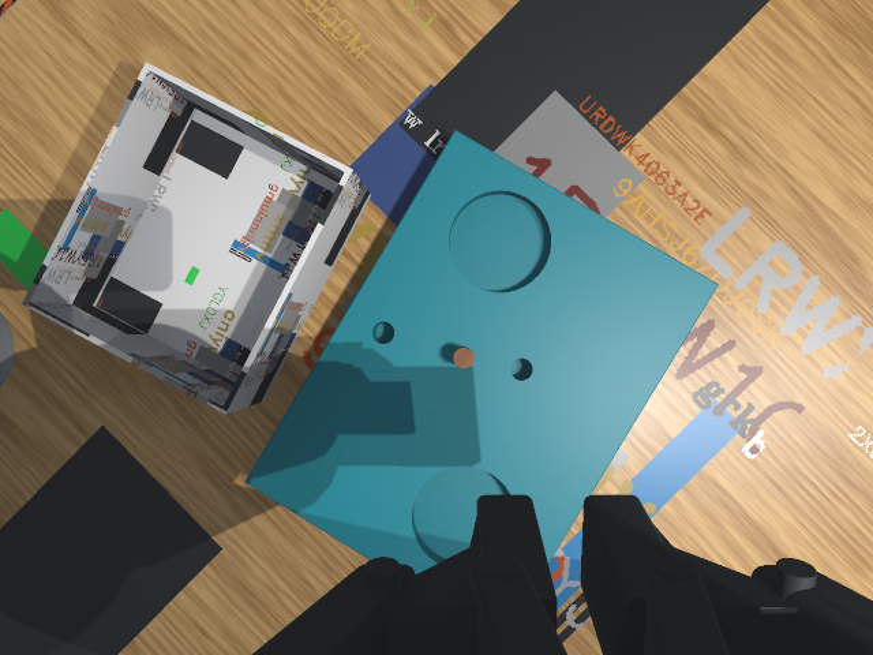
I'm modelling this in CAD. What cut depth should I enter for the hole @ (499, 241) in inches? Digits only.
0.3
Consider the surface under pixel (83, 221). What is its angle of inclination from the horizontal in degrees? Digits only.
90
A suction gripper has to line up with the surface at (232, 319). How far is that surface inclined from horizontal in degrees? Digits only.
0
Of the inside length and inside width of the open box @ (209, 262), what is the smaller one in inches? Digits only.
3.0
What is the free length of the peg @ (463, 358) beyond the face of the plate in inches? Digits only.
0.5
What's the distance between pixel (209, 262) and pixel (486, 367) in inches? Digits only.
4.7
